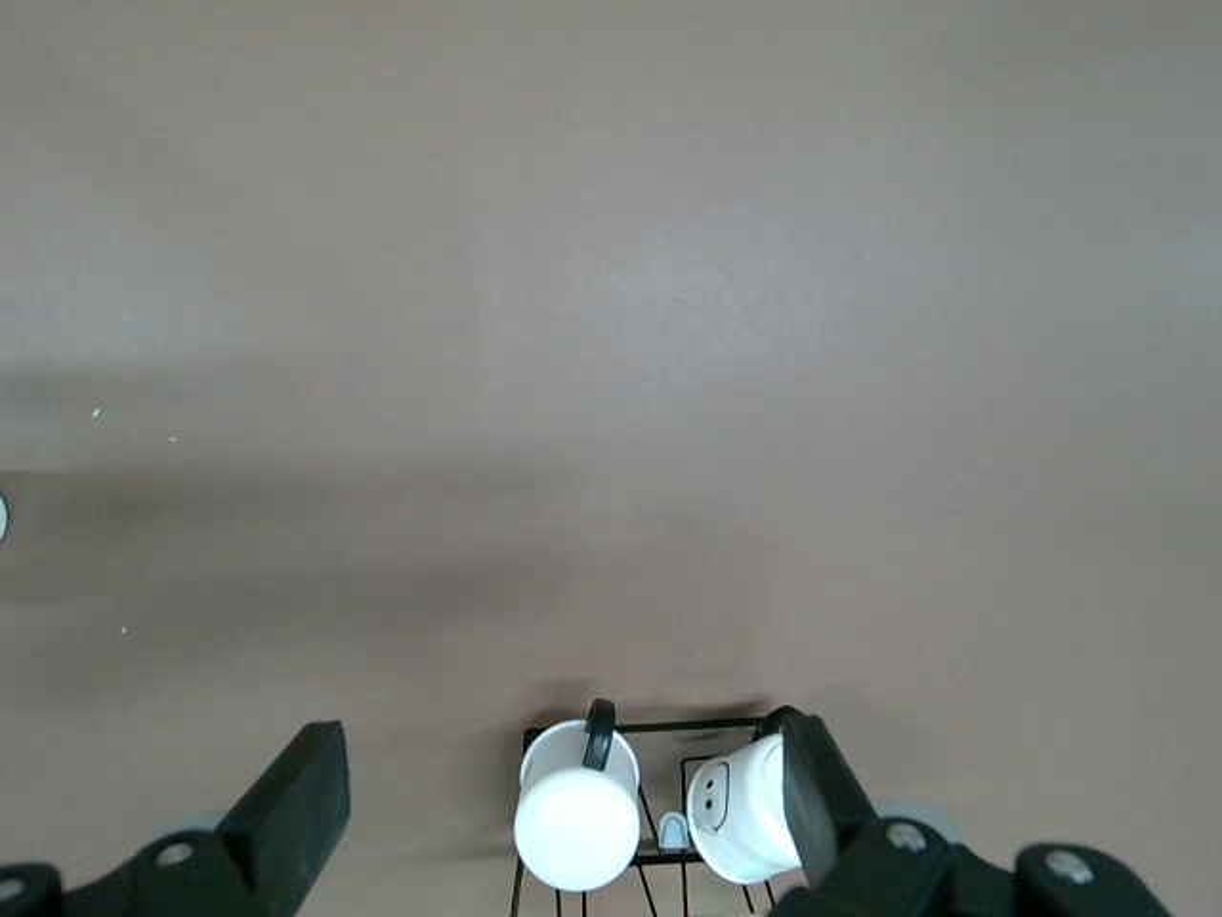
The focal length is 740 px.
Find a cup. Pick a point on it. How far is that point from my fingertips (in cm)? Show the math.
Where the fingertips would meet: pixel (567, 730), depth ≈ 16.4 cm
Cup: pixel (579, 820), depth ≈ 50.2 cm
Ahead = object depth − fingertip depth = 50.2 − 16.4 = 33.8 cm
Right of the fingertips ≈ -1.4 cm
Down from the fingertips ≈ 18.5 cm
Distance = √(ahead² + right² + down²) = √(33.8² + (-1.4)² + 18.5²) = 38.6 cm
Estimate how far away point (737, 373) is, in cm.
61.7
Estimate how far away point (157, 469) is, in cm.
61.1
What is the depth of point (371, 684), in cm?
64.4
